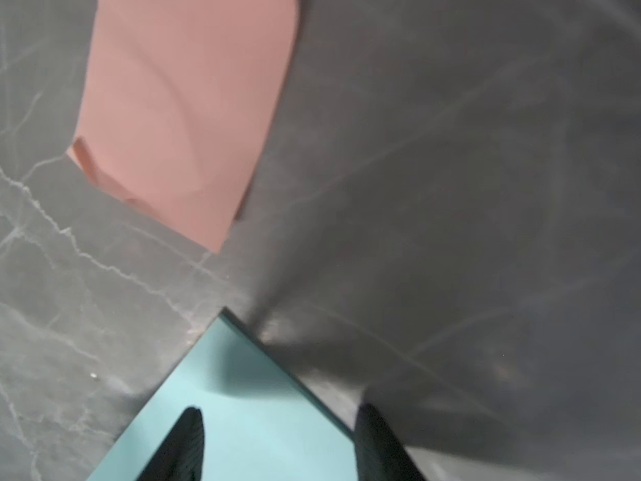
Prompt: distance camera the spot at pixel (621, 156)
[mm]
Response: 76 mm

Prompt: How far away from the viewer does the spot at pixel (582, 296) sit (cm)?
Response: 8.5 cm

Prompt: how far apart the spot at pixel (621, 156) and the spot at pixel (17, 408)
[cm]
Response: 20.9 cm

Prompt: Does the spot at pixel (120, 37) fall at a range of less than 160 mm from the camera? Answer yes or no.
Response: yes

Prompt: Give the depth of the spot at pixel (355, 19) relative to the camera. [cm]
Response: 7.4 cm

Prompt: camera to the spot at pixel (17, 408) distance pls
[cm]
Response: 12.9 cm

